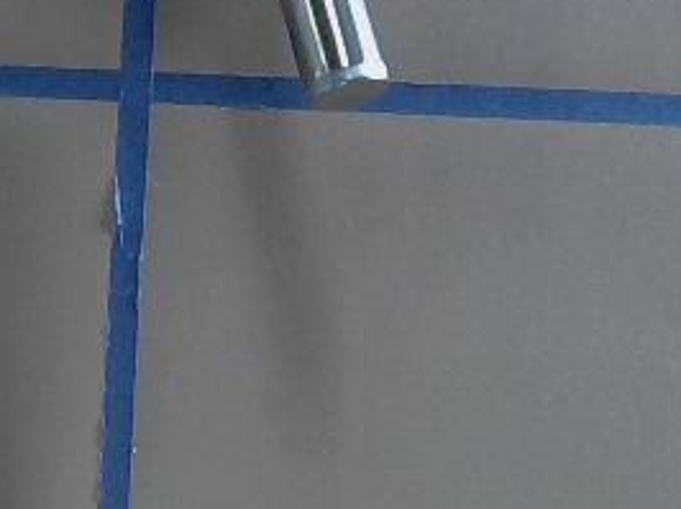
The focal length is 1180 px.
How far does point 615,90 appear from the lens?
15.18 inches

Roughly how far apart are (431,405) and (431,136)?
8.4 cm

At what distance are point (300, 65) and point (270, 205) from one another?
0.111 m

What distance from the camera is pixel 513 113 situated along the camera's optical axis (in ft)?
1.252

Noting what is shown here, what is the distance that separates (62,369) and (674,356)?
0.625ft

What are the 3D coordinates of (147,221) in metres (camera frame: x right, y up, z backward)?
(-0.060, 0.011, -0.368)

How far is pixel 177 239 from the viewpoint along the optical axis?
0.368m

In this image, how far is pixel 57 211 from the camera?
364mm

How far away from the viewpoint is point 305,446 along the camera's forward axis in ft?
1.214

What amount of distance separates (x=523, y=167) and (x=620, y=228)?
3.6 cm

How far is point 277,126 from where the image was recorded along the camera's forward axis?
374 mm

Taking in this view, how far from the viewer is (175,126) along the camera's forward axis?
370 mm

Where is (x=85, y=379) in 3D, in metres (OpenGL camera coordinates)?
(-0.079, -0.039, -0.363)

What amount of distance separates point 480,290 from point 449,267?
12 millimetres

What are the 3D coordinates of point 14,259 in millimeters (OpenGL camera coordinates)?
(-102, -1, -362)

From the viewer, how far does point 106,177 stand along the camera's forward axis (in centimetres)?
36.6

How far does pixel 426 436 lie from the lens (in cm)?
37.4

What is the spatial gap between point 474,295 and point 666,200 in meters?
0.066
